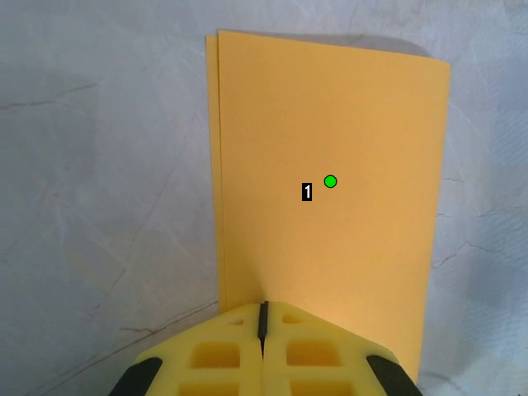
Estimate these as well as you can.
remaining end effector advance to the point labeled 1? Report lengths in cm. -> 2.7
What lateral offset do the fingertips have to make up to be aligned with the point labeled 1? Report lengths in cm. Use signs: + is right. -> 2.2
